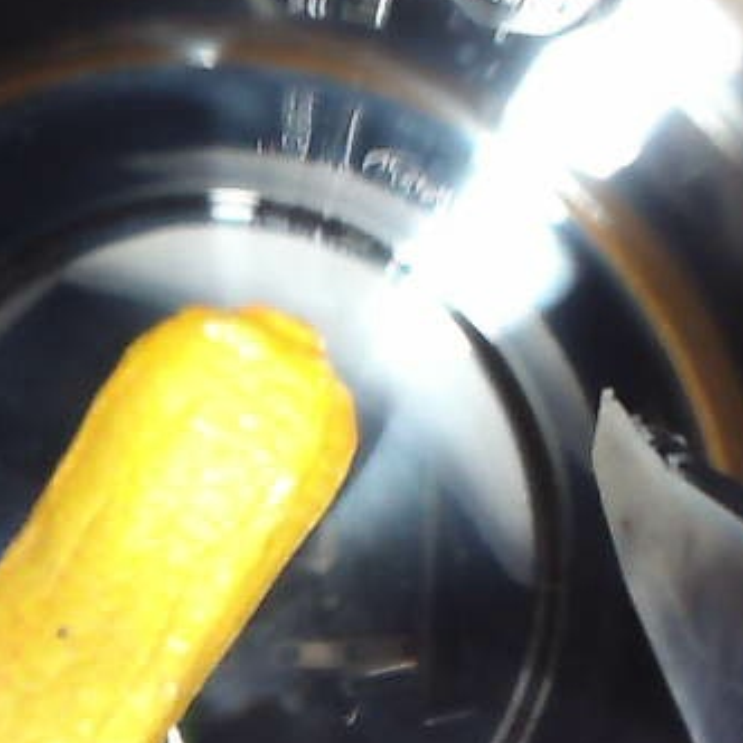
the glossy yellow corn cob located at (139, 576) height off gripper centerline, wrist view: 0.9 inches down
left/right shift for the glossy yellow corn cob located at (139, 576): 0.7 inches left
